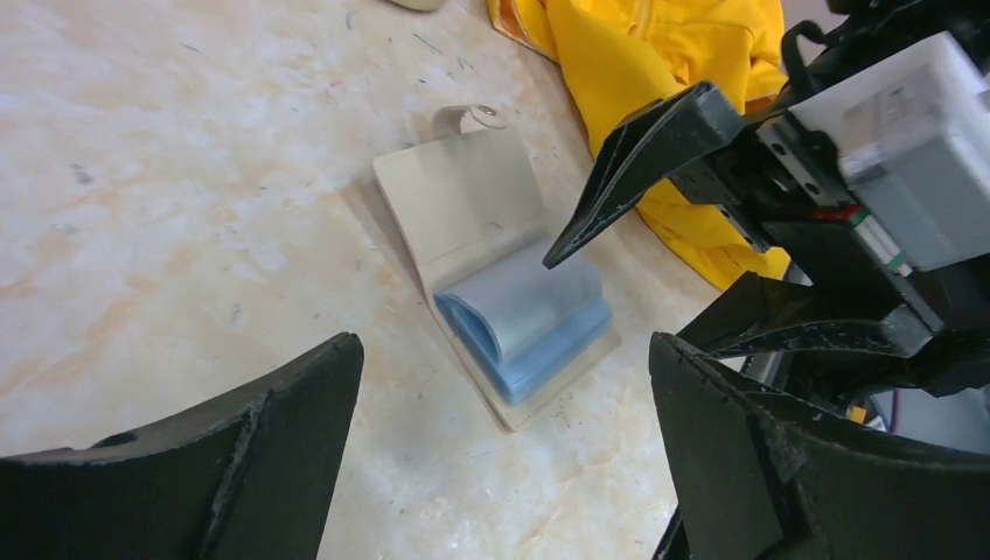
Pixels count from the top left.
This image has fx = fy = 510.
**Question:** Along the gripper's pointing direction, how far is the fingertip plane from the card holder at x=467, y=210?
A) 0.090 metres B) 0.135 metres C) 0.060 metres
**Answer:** B

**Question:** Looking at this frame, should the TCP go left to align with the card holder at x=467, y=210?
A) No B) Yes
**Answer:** B

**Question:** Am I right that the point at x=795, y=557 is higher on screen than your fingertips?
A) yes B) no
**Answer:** B

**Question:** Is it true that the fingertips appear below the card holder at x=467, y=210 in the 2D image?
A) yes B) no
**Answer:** A

